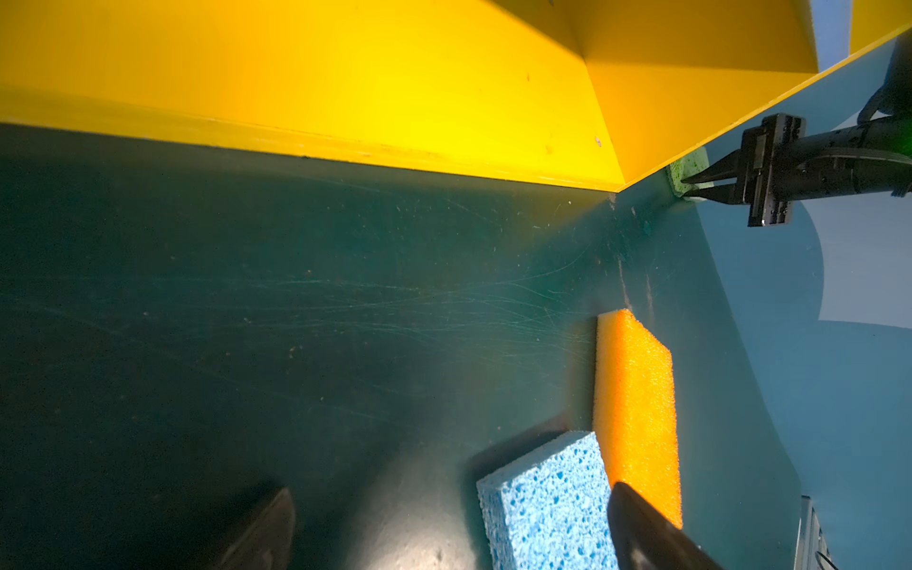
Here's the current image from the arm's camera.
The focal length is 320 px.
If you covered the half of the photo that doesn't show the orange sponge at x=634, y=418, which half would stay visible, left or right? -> right
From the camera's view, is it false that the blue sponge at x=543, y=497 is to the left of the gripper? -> yes
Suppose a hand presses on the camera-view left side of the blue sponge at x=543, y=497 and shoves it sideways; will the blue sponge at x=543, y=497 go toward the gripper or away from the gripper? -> away from the gripper
